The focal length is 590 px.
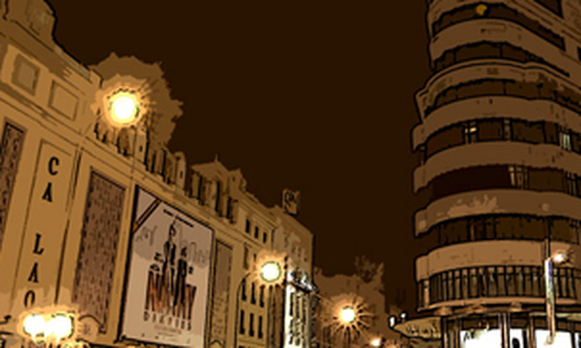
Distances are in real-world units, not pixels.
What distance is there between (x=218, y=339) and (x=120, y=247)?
14.3 m

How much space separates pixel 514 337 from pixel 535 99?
21.7 m

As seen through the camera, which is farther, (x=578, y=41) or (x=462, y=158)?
(x=578, y=41)

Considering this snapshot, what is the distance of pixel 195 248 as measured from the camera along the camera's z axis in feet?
160

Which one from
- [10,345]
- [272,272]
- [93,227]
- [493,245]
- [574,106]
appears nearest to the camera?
[272,272]

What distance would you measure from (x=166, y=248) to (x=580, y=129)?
3968cm

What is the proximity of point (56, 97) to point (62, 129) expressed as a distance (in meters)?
1.99

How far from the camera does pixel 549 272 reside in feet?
97.6

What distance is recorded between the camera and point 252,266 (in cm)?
5994

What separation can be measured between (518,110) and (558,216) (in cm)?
1017

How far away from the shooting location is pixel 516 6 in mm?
56954

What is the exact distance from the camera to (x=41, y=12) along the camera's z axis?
38.1m

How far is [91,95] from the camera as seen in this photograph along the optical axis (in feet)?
135

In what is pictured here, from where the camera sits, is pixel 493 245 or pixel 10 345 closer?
pixel 10 345

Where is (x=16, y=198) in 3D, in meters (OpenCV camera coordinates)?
(-14.41, 1.32, 33.95)

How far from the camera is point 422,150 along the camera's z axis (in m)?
57.9

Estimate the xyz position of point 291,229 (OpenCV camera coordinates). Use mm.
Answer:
(627, 7001, 75190)

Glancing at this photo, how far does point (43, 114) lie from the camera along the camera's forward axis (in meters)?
36.2

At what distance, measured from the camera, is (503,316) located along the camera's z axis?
48.0 m

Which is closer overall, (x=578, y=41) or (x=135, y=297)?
(x=135, y=297)

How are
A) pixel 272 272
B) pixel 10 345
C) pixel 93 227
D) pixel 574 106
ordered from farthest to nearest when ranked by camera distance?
1. pixel 574 106
2. pixel 93 227
3. pixel 10 345
4. pixel 272 272

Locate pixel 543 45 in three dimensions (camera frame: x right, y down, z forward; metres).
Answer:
(25.70, -13.02, 56.61)

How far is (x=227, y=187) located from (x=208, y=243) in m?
9.31
